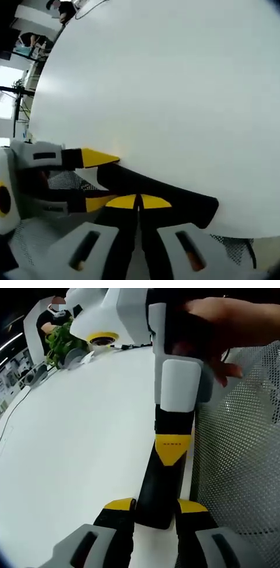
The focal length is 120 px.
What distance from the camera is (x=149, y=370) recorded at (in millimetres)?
297

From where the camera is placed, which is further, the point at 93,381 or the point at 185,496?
the point at 93,381

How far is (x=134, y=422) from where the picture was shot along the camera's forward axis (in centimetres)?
18.7

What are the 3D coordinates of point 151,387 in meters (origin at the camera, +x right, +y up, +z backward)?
(0.022, 0.084, -0.244)

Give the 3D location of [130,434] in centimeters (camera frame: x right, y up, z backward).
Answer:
(-1.3, -0.9, -17.3)

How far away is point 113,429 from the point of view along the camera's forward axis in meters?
0.18

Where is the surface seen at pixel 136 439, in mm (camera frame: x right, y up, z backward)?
(-5, -15, -167)

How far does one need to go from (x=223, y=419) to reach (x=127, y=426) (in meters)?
0.13

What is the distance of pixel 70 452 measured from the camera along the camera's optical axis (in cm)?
16.8

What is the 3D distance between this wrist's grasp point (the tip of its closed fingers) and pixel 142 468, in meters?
0.03

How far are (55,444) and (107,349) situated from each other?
0.54 m

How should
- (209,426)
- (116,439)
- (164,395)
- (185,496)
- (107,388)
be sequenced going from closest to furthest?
(164,395)
(185,496)
(209,426)
(116,439)
(107,388)

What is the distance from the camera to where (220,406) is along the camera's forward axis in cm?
13.6

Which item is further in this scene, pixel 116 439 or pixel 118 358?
pixel 118 358

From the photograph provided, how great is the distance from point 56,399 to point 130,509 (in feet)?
1.14

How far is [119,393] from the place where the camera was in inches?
9.60

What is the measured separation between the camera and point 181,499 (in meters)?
0.10

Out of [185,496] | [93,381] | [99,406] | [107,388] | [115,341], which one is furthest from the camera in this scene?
[93,381]

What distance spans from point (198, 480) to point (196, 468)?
0.01 metres

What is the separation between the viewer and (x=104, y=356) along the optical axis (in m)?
0.46

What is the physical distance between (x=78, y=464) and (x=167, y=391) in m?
0.15

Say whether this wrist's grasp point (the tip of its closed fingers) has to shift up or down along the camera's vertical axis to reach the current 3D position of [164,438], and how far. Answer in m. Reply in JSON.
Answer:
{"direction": "up", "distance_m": 0.051}

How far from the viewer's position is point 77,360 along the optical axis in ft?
1.42

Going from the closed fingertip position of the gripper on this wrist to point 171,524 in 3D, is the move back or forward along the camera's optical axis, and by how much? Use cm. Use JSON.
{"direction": "back", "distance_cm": 2.6}

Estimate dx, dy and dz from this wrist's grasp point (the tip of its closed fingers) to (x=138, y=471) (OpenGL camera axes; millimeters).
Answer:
(-15, 8, -18)

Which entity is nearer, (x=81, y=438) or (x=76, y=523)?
(x=76, y=523)

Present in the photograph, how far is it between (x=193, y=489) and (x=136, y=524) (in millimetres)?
75
